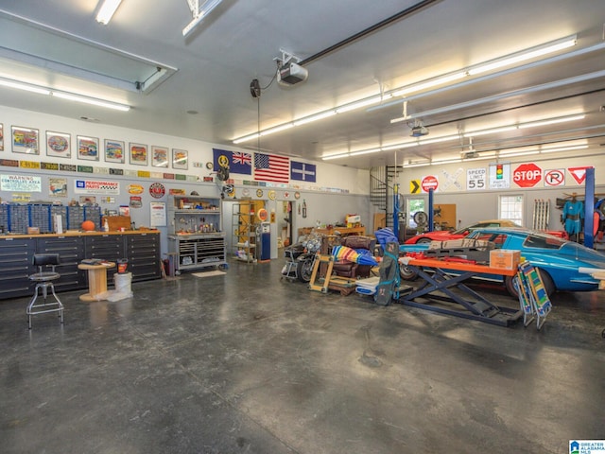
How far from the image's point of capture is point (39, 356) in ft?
11.6

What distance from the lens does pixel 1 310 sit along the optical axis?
204 inches

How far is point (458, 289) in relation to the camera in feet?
21.5

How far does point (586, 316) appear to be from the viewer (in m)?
4.96

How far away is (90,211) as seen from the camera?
7.04m

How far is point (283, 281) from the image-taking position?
7.54 metres

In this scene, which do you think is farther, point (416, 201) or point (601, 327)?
point (416, 201)

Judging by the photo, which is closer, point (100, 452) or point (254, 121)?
point (100, 452)

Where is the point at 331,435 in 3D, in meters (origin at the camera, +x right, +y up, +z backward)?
(0.21, -1.51, -2.27)

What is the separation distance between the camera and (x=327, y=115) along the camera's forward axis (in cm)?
673

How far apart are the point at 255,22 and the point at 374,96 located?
2.69 metres

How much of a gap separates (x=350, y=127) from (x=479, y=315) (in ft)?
17.1

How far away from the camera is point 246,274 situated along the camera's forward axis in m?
8.32

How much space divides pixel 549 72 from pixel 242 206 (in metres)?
8.49

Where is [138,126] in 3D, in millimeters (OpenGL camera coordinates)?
(-4074, 2500, -7754)

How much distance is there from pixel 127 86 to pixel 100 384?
4.77 meters

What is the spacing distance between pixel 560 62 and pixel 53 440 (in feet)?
23.5

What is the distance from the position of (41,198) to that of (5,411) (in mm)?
5688

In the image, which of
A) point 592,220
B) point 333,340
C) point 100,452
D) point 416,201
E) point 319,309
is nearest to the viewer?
point 100,452

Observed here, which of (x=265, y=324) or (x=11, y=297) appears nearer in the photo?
(x=265, y=324)

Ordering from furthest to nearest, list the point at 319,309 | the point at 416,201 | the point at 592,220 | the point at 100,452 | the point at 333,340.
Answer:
the point at 416,201
the point at 592,220
the point at 319,309
the point at 333,340
the point at 100,452

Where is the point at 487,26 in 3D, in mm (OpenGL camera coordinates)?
(2226, 2408, -3760)

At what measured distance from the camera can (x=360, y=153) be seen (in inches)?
435
